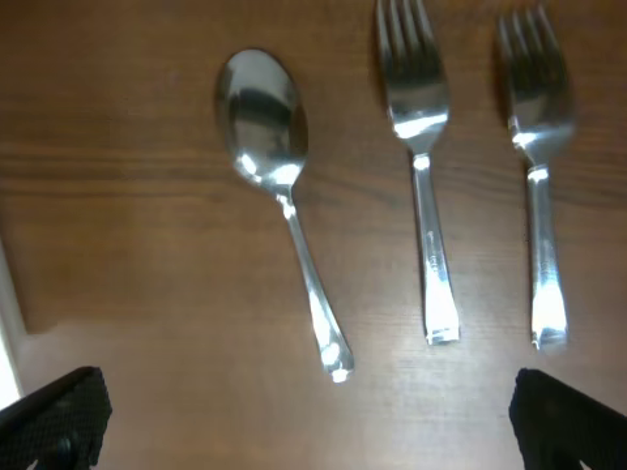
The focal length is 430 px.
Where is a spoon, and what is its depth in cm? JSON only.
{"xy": [257, 99], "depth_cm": 20.3}
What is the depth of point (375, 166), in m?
0.21
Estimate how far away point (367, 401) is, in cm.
26.9
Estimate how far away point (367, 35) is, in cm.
19.3
